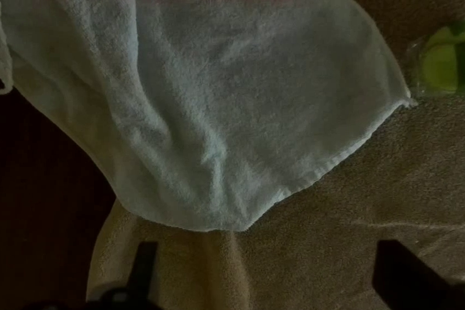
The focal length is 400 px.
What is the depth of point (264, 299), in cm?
68.1
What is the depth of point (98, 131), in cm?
46.1
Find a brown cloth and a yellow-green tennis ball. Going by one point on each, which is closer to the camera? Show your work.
Brown cloth: pixel (436, 188), depth ~ 52.2 cm
Yellow-green tennis ball: pixel (463, 50), depth ~ 34.6 cm
Compare the depths: 34.6 < 52.2
Answer: yellow-green tennis ball
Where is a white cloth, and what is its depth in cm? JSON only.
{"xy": [216, 97], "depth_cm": 42.0}
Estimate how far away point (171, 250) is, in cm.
59.9
